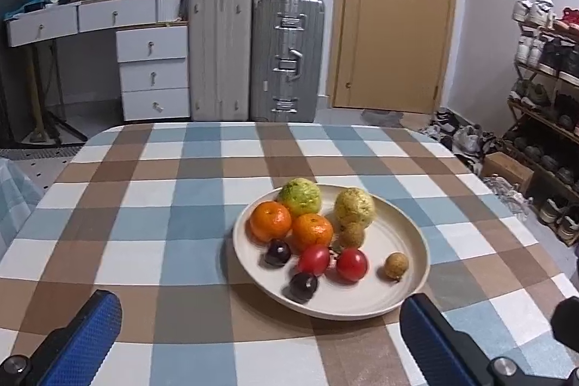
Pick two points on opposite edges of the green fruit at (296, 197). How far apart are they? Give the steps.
Real span: about 5.4 cm
Edges: (279, 201), (320, 193)
Span in the image = sqrt((320 - 279)^2 + (201 - 193)^2) = 42 px
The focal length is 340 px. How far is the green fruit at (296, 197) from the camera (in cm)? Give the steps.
Distance from the camera = focal length * real span / span in the image = 340 * 5.4 / 42 = 43.7 cm
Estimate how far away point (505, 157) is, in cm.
159.4
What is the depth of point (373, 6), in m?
2.189
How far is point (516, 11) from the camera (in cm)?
132.4
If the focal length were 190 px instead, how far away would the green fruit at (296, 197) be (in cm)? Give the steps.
Distance from the camera = focal length * real span / span in the image = 190 * 5.4 / 42 = 24.4 cm
